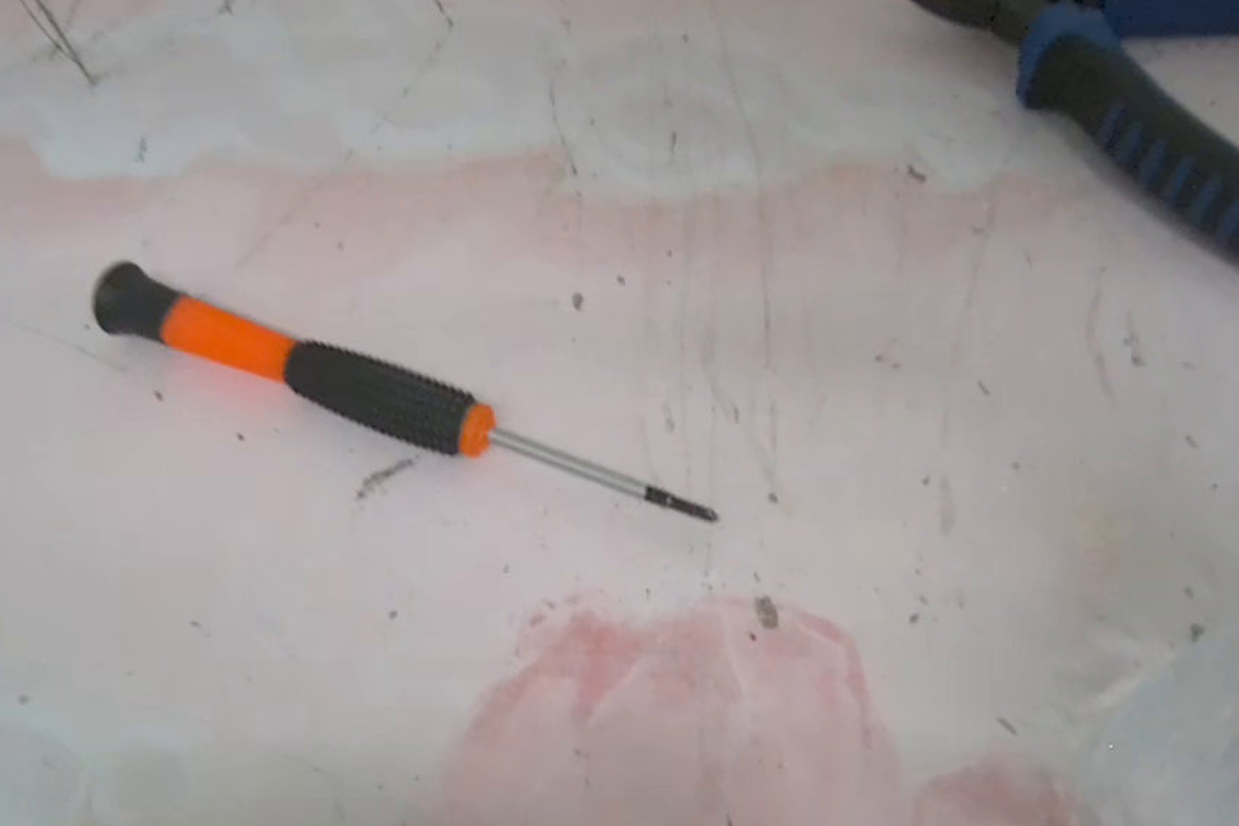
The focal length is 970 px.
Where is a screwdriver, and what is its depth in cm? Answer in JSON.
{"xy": [390, 398], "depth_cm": 20.0}
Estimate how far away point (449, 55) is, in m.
0.283
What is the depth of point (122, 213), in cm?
24.9
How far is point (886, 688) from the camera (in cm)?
17.3
